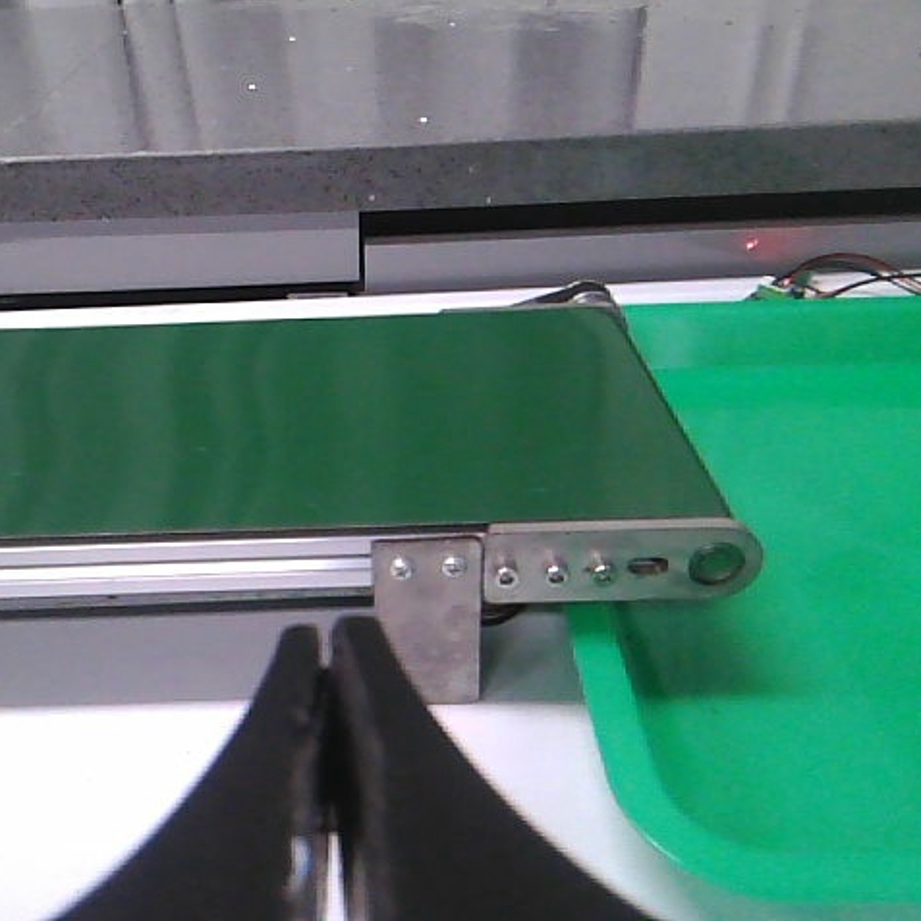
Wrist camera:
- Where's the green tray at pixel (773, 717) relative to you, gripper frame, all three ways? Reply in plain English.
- 0.138 metres right, 0.119 metres down and 0.155 metres forward to get there.
